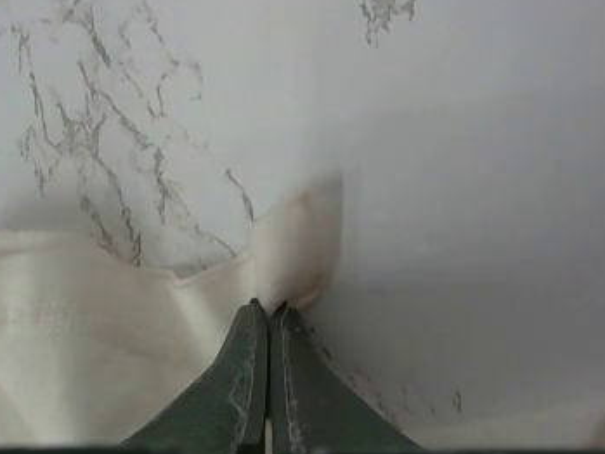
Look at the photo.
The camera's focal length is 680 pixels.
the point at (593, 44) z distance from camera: 12.2 centimetres
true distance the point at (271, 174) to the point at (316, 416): 7.8 centimetres
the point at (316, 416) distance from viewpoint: 8.7 centimetres
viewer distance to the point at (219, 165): 16.4 centimetres
